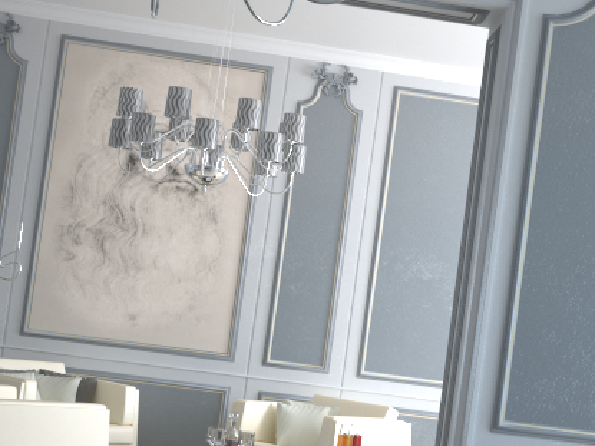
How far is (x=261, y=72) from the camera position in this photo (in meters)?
8.00

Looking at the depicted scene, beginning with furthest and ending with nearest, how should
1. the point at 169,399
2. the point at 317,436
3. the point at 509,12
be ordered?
the point at 169,399
the point at 317,436
the point at 509,12

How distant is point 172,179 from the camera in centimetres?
792

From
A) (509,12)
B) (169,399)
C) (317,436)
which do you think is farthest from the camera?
(169,399)

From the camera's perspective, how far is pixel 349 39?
25.1ft

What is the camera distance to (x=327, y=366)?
25.8 feet

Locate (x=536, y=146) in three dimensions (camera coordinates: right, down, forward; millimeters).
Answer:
(820, -261, 4325)

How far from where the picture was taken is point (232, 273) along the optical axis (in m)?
7.89

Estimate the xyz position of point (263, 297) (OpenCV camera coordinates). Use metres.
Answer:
(-0.21, 0.46, 7.89)

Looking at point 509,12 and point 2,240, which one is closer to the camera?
point 509,12

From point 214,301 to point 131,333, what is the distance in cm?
54

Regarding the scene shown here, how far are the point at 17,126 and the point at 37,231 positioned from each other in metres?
0.65

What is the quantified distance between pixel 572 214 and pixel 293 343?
377 centimetres

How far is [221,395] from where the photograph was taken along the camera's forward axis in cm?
784

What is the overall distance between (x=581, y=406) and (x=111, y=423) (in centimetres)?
362

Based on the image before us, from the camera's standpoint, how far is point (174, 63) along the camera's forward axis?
798cm

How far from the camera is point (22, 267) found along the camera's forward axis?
785 centimetres

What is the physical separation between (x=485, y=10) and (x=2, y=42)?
14.0ft

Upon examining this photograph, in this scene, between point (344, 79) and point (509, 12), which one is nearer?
point (509, 12)

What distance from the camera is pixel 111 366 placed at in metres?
7.82

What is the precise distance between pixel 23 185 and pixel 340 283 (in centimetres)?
201

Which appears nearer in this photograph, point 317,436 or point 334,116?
point 317,436

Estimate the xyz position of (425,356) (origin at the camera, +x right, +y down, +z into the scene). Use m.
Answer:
(0.80, 0.84, 7.90)
